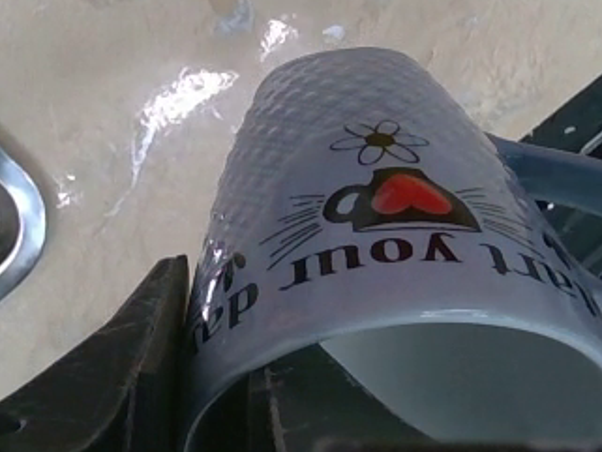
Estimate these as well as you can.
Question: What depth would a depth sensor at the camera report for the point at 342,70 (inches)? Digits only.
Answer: 5.7

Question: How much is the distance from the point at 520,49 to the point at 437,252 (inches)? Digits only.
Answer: 11.7

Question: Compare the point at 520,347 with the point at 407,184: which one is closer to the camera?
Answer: point at 407,184

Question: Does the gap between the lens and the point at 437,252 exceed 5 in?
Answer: Nope

